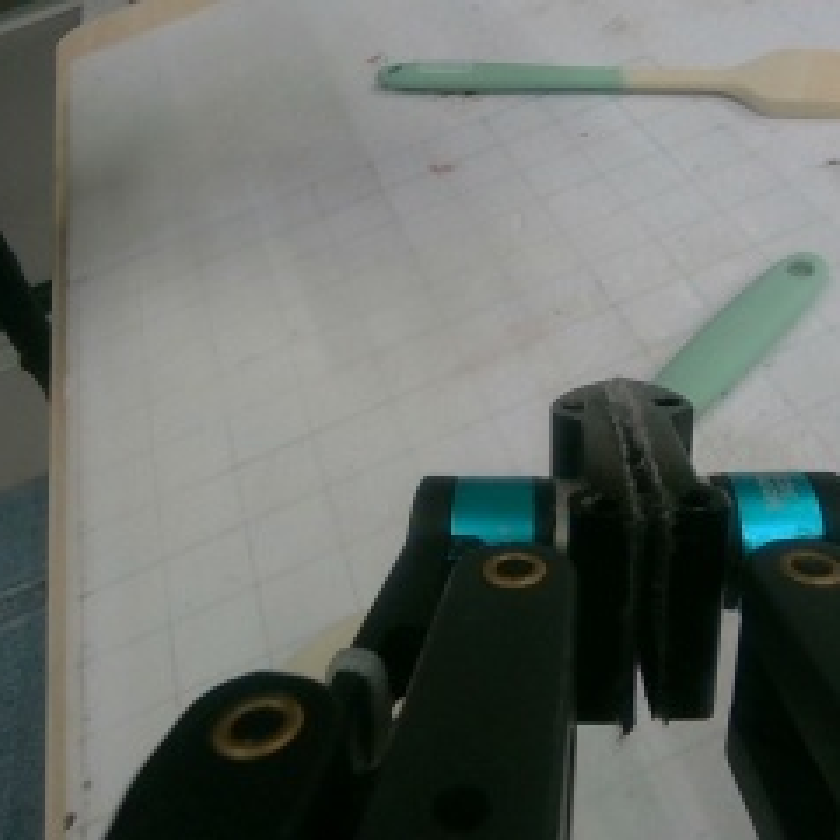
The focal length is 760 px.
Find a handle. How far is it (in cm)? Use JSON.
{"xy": [747, 323], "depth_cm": 20.5}
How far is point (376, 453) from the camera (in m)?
0.211
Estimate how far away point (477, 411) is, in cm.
21.3
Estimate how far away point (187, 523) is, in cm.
20.9
